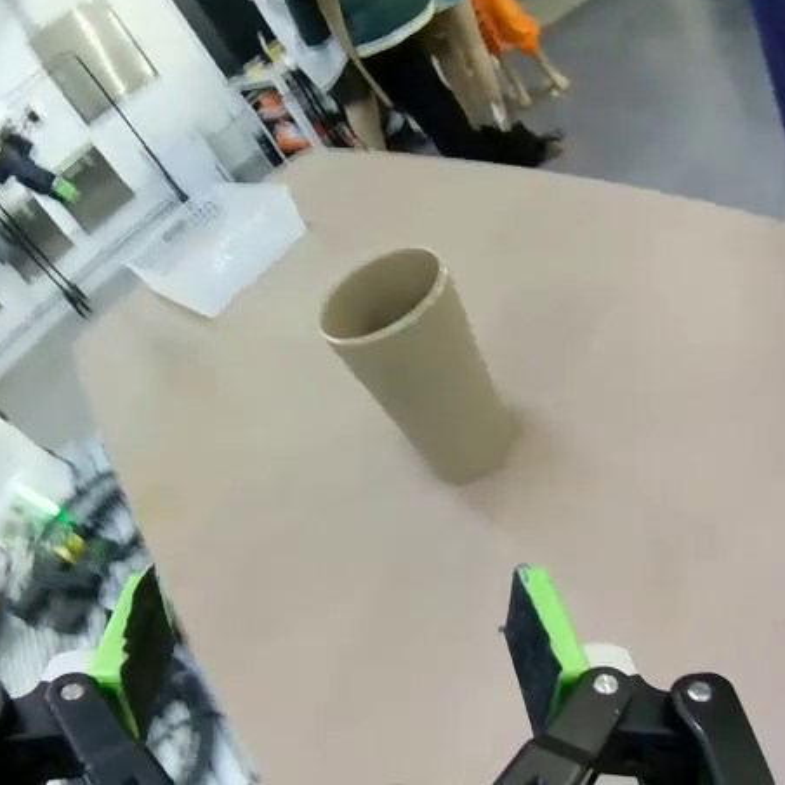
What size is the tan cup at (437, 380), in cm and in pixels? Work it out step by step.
True size ≈ 17.0 cm
Endpoints: (361, 267), (496, 469)
Size in pixels = √((496 - 361)² + (469 - 267)²) = 243 px
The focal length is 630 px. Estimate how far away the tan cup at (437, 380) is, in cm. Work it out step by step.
Depth = focal length · true size / size in pixels = 630 · 17.0 / 243 = 44.1 cm
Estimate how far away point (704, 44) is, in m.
2.36
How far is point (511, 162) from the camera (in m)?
2.33
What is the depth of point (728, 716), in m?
0.08
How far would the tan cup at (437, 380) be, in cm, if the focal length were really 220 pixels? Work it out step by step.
Depth = focal length · true size / size in pixels = 220 · 17.0 / 243 = 15.4 cm
